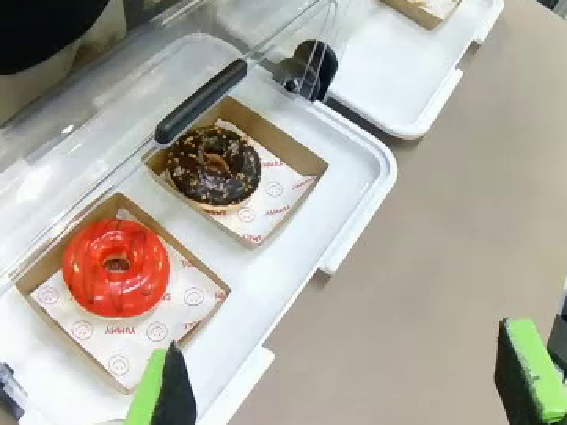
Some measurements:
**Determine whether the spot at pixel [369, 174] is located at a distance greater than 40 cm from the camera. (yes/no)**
Yes

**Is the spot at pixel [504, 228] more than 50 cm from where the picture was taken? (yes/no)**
Yes

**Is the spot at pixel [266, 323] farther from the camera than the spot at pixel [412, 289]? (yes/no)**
No

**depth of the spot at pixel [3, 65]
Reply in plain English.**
I'd estimate 68.7 cm.

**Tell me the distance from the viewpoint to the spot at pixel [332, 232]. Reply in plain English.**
Depth: 62.8 cm.

